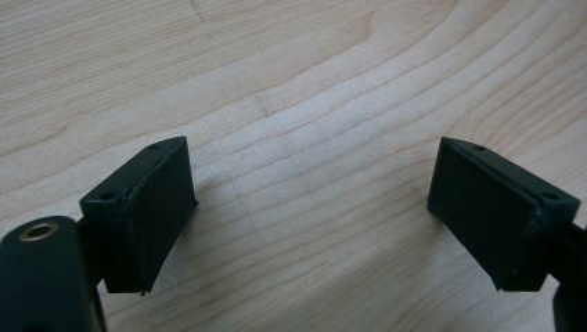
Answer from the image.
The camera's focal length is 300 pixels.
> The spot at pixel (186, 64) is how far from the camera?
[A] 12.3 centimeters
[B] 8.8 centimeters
[A] 12.3 centimeters
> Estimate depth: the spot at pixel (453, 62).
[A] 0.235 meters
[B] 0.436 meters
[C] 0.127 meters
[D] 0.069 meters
[C] 0.127 meters
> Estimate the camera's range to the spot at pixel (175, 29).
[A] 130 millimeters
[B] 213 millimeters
[A] 130 millimeters
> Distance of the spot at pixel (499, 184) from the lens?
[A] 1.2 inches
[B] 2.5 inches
[B] 2.5 inches
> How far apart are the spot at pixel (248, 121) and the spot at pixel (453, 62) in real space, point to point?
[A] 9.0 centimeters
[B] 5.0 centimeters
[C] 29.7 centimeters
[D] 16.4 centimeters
[A] 9.0 centimeters
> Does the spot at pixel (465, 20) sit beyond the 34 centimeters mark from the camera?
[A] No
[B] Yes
[A] No
